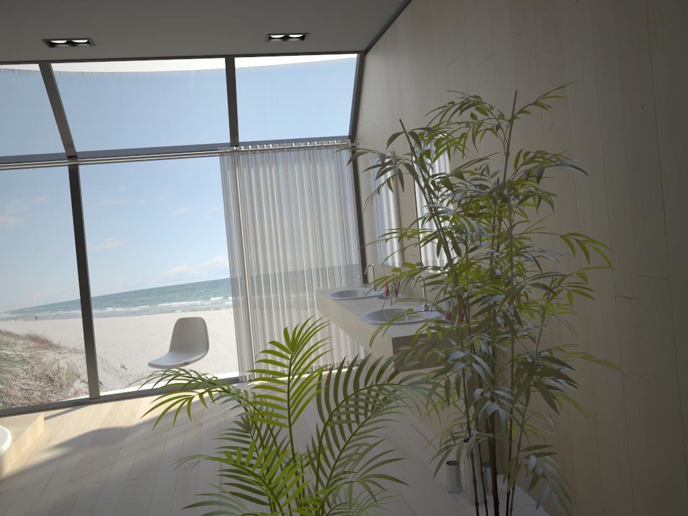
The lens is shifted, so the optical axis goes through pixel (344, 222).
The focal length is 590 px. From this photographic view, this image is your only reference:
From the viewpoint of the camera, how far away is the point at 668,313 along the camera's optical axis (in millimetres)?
1818

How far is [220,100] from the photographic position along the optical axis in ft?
50.5

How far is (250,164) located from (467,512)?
3.43 metres

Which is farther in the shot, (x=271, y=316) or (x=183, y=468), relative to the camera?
(x=271, y=316)

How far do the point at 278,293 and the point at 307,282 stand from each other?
28 cm

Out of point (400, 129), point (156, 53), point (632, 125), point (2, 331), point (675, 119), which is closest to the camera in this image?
point (675, 119)

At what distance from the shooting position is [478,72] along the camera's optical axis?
293 centimetres

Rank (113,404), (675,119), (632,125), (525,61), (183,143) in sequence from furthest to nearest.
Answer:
(183,143)
(113,404)
(525,61)
(632,125)
(675,119)

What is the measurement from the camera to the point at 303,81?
15.5m

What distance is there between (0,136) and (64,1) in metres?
12.1

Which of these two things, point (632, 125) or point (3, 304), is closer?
point (632, 125)

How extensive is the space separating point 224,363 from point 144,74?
7630mm

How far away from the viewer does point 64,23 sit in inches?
147

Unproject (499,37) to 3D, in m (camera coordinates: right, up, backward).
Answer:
(0.71, 0.84, -2.70)

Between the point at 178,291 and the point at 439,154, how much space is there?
14332 millimetres

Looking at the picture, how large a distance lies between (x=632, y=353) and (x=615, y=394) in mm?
201

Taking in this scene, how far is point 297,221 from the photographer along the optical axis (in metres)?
5.35

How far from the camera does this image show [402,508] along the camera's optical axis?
2.80 m

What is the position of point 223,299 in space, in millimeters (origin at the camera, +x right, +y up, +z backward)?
(-3116, -1990, -15367)

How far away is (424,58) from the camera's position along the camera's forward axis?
3642 mm

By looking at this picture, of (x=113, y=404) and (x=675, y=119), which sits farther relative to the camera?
(x=113, y=404)

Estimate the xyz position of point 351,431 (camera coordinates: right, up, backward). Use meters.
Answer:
(0.02, -0.63, -1.79)

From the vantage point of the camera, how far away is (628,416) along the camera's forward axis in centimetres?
205
